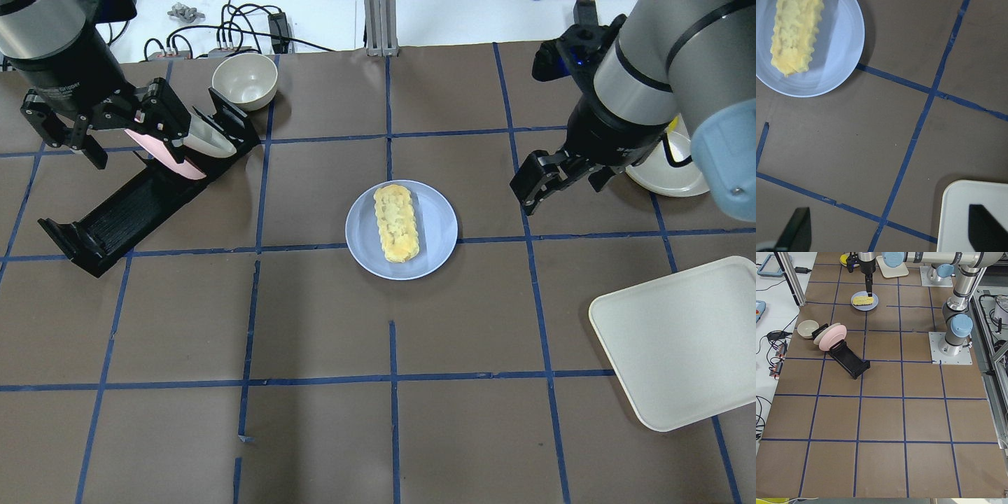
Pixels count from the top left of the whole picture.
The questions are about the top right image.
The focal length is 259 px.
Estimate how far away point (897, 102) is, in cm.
43.0
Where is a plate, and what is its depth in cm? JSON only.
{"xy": [839, 39], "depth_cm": 42.1}
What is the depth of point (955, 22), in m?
0.410
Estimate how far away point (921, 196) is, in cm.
44.2
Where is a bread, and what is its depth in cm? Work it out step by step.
Position in the image: (798, 25)
Opposite edges: (774, 25), (817, 33)
Span in pixels = sqrt((817 - 774)^2 + (33 - 25)^2) = 44 px
True span ≈ 6.5 cm
Depth = focal length * true span / span in pixels = 259 * 6.5 / 44 = 38.3 cm
